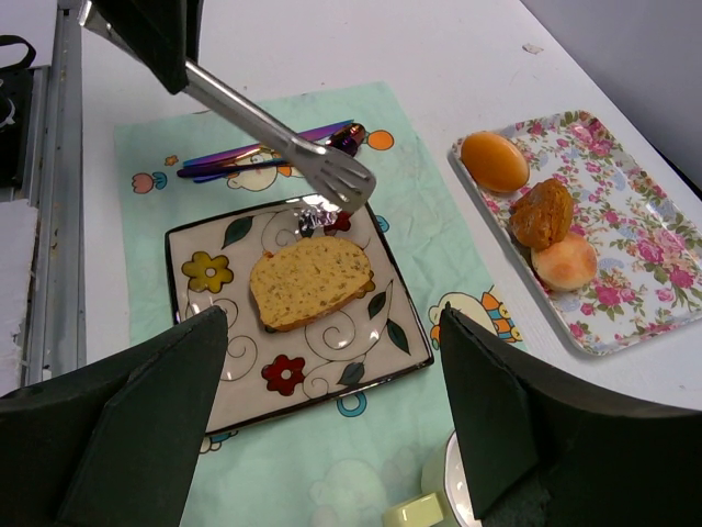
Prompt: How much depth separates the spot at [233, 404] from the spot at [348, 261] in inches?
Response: I'd say 2.1 inches.

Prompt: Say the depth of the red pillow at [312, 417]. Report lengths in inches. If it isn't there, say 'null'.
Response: null

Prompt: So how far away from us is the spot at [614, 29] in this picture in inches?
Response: It's about 23.2 inches away.

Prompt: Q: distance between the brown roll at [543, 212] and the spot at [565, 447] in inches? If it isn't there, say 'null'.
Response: Close to 15.9 inches.

